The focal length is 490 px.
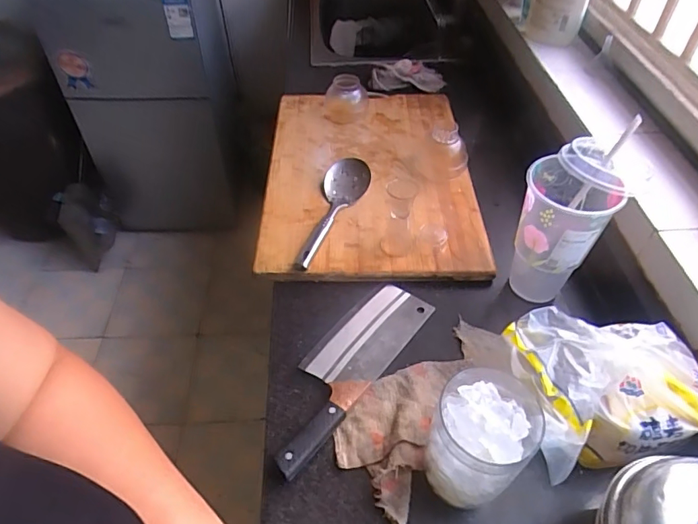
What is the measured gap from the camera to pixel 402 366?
592 millimetres

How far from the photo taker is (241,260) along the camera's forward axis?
1.73 meters

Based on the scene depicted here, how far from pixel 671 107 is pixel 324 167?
528 millimetres

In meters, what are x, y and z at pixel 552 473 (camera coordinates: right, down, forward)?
(0.172, 0.178, 0.413)

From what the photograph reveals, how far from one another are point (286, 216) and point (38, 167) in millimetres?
1374

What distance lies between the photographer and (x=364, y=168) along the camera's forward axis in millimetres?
824

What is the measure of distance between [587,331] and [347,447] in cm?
27.3

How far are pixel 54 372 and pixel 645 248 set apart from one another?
63.3 cm

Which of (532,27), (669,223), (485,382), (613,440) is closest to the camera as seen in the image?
(485,382)

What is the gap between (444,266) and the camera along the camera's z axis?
684 millimetres

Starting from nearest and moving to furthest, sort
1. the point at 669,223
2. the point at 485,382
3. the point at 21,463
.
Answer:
the point at 21,463
the point at 485,382
the point at 669,223

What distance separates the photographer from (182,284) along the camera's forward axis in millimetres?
1713

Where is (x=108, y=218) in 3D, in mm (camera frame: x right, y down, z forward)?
(-873, -158, 1773)

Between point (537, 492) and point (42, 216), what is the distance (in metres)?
1.89

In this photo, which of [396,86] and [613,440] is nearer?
[613,440]

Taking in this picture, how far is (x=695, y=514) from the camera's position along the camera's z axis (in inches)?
14.94

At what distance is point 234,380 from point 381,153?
37.99 inches

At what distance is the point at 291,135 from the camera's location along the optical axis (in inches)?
36.58

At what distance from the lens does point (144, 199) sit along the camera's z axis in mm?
1788

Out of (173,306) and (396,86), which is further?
(173,306)

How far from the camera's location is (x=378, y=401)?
55.8 cm

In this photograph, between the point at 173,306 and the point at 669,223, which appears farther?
the point at 173,306

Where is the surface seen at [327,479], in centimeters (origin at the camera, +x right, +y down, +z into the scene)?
(-2.2, 22.5, 50.6)
